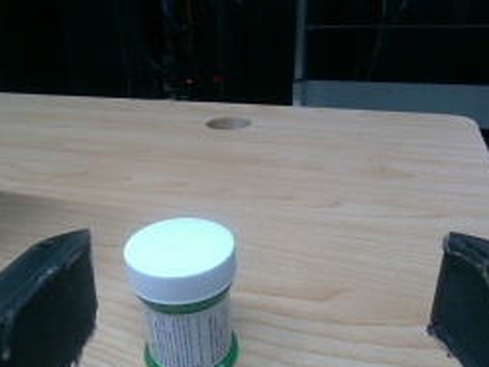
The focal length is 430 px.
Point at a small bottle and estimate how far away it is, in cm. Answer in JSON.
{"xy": [179, 252], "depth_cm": 15.2}
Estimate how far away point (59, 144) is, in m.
0.434
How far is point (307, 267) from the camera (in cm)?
23.4
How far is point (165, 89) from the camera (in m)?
2.030
